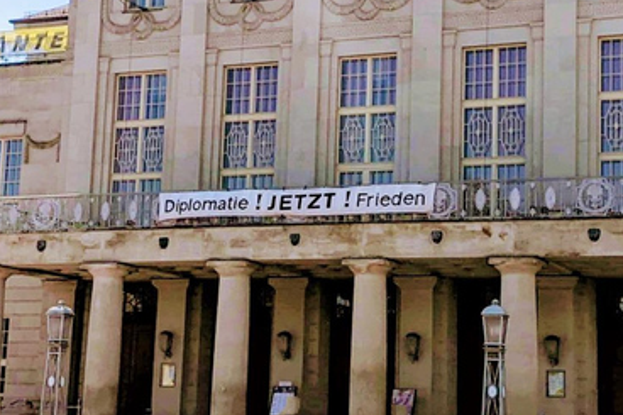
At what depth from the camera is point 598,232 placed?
29643 mm

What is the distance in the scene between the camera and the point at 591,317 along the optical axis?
109 feet

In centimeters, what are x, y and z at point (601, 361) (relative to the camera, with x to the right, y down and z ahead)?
(639, 339, 3354)

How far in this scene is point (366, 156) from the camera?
1406 inches

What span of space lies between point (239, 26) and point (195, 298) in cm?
699

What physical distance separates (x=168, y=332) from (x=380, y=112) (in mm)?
7610

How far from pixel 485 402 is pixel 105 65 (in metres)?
14.9

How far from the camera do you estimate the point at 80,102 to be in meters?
38.6

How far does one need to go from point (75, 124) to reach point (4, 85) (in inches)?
132

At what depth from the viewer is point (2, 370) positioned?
3923 cm

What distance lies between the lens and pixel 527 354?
29.8m

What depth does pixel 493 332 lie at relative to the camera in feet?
91.4

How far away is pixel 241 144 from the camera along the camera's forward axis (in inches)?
1459

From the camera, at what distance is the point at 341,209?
31.8 meters

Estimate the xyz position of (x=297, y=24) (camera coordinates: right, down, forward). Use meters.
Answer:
(-0.35, -4.53, 36.60)

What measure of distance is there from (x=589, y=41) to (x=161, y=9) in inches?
442

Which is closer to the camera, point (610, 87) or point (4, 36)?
point (610, 87)

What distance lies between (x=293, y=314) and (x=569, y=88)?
8343 millimetres

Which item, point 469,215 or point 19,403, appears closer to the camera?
point 469,215

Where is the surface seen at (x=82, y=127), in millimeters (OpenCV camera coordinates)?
(-5994, -2074, 38409)

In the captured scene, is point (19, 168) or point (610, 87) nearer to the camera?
point (610, 87)
